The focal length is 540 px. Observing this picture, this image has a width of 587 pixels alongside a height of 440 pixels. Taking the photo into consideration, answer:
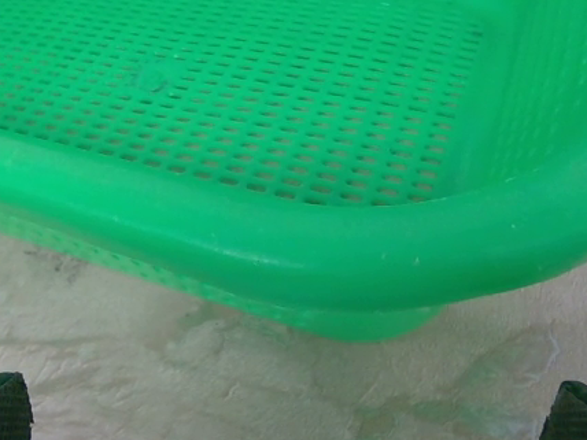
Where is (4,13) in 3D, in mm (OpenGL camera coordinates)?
(-171, 123, -315)

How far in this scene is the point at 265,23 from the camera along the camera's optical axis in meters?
0.278

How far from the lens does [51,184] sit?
0.093 meters

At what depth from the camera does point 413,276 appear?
78mm

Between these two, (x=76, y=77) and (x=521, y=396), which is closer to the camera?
(x=521, y=396)

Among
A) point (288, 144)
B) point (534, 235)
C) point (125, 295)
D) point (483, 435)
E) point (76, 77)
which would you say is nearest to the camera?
point (534, 235)

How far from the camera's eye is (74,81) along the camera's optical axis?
26.5 centimetres

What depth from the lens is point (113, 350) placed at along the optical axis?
0.175m

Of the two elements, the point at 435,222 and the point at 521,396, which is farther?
the point at 521,396

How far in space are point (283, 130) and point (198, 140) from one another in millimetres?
36

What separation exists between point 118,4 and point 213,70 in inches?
3.73

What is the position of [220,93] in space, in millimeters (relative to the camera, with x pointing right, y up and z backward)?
(-34, 57, -246)

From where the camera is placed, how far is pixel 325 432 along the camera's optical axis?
152 millimetres

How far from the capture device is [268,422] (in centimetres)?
15.5

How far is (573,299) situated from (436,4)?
0.170m

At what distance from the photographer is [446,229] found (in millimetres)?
79

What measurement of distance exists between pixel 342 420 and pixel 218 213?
0.308 ft

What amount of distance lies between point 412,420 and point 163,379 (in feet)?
0.248

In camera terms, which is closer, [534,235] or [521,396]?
[534,235]

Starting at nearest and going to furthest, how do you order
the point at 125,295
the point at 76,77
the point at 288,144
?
the point at 125,295 → the point at 288,144 → the point at 76,77

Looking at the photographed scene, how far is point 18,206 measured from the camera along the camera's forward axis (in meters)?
0.097

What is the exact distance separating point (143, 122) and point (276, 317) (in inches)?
4.58

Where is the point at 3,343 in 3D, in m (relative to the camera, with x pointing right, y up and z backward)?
(-0.099, -0.042, -0.181)
